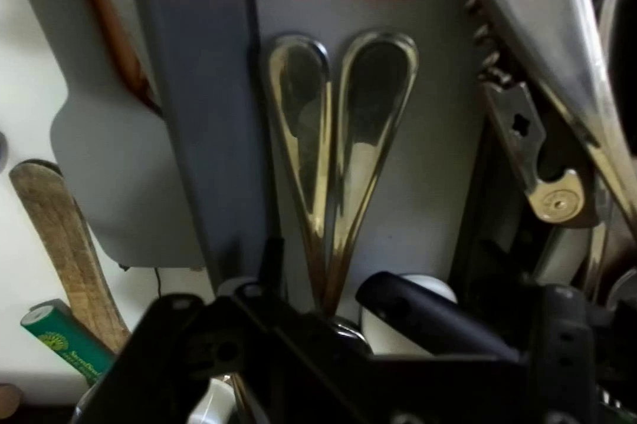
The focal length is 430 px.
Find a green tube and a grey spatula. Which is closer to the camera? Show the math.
Green tube: pixel (66, 338), depth ≈ 24.9 cm
Grey spatula: pixel (116, 177), depth ≈ 17.8 cm
Compare the depths: 17.8 < 24.9
Closer: grey spatula
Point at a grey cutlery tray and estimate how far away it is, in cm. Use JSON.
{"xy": [199, 118], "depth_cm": 12.9}
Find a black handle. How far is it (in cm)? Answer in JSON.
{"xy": [429, 318], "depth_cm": 19.1}
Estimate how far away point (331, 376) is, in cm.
8.2
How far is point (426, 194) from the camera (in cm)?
18.6
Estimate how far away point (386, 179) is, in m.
0.18
